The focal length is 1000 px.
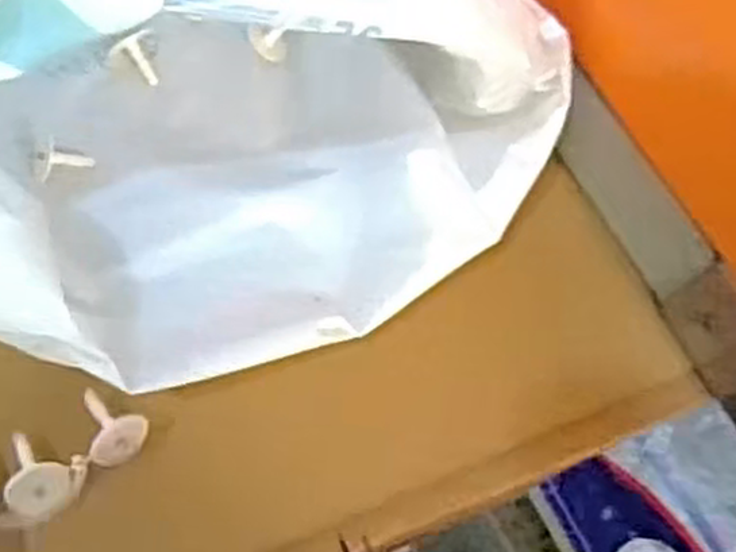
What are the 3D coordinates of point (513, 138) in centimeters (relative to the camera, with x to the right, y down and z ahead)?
(7.9, -8.1, 60.1)

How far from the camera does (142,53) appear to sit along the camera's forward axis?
2.142 ft

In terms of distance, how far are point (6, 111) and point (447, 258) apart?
11.42 inches

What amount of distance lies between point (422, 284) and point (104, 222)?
0.643ft

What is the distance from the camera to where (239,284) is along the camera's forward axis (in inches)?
23.78

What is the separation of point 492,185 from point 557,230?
0.284 feet

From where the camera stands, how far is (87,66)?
2.106 feet

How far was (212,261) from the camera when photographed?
23.95 inches

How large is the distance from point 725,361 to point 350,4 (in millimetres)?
327

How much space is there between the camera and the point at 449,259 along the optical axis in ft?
1.960

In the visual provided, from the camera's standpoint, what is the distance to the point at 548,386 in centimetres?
63.0

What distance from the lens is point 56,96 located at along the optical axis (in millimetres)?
627

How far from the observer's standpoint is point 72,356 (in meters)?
0.488

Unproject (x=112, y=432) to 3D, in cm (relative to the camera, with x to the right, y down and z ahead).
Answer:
(-13.6, 8.3, 52.1)

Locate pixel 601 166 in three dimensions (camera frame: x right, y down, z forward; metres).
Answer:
(0.140, -0.071, 0.674)

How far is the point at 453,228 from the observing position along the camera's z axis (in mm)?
593
